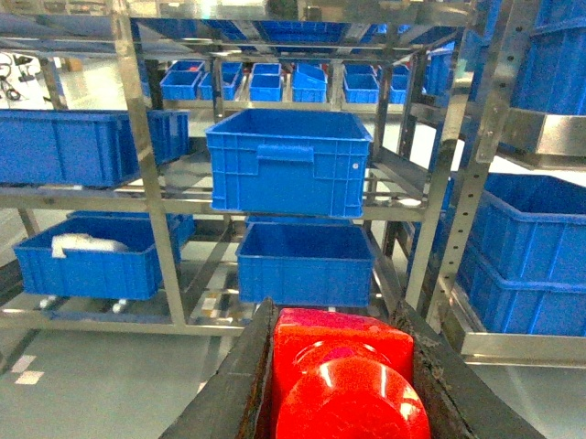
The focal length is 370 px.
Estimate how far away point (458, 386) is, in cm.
6.8
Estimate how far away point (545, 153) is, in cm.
68.4
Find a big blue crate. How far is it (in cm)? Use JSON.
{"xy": [279, 160], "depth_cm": 68.8}
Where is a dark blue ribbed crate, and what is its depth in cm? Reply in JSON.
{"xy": [101, 274], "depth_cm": 113.5}
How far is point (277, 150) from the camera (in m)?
0.679
